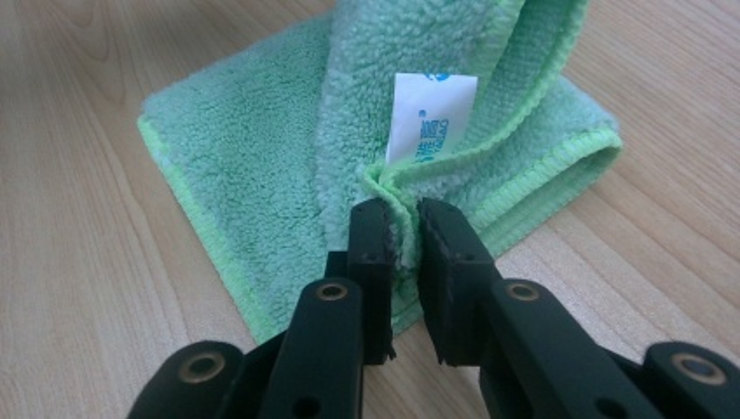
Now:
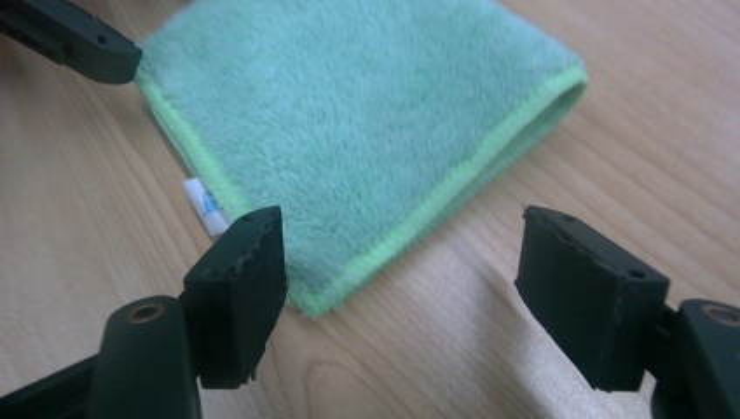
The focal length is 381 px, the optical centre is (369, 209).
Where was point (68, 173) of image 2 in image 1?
[73, 220]
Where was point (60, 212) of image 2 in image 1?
[60, 261]
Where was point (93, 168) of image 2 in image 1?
[95, 216]
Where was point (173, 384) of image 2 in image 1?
on the gripper
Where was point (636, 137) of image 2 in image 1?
[687, 204]
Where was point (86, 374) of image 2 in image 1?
on the gripper
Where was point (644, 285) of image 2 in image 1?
on the gripper
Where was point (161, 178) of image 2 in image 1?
[155, 231]
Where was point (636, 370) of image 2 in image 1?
on the gripper
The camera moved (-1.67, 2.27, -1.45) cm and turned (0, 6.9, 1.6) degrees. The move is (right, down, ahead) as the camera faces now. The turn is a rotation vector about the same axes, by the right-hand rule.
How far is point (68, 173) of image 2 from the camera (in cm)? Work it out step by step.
In image 1: (73, 220)
Lens distortion: small
Corrected for the turn = (73, 220) rotated by (0, -6.9, -1.6) degrees = (-8, 231)
Parallax in x = -8 - 68 = -76 px
Pixels from centre = -8 - 369 = -377 px
Depth = (focal length * move right - pixels from centre * move ahead) / parallax = (381 * (-1.67) - (-377) * (-1.45)) / (-76) = (-636.27 - 546.65) / (-76) = -1182.92 / (-76) = 15.6 cm
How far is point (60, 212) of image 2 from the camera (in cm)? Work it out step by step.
In image 1: (60, 261)
Lens distortion: small
Corrected for the turn = (60, 261) rotated by (0, -6.9, -1.6) degrees = (-23, 277)
Parallax in x = -23 - 60 = -83 px
Pixels from centre = -23 - 369 = -392 px
Depth = (focal length * move right - pixels from centre * move ahead) / parallax = (381 * (-1.67) - (-392) * (-1.45)) / (-83) = (-636.27 - 568.4) / (-83) = -1204.67 / (-83) = 14.5 cm
